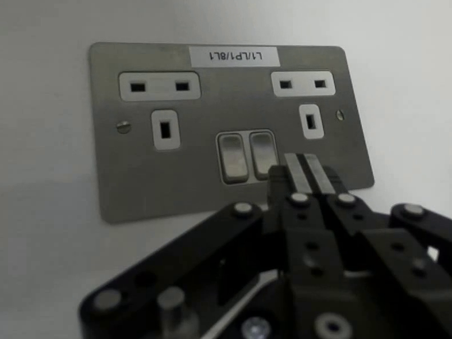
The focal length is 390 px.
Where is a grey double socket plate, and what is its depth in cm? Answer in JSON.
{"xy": [136, 178], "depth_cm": 17.8}
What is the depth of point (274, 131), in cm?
20.6
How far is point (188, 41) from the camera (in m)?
0.206
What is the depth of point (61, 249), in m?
0.162
